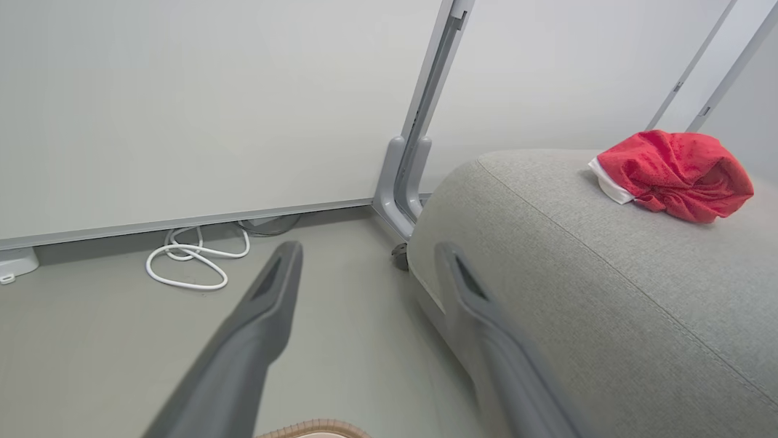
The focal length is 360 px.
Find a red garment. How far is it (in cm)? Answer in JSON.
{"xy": [673, 175], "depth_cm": 41.6}
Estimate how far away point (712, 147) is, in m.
0.41
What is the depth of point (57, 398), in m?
0.43
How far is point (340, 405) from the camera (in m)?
0.52
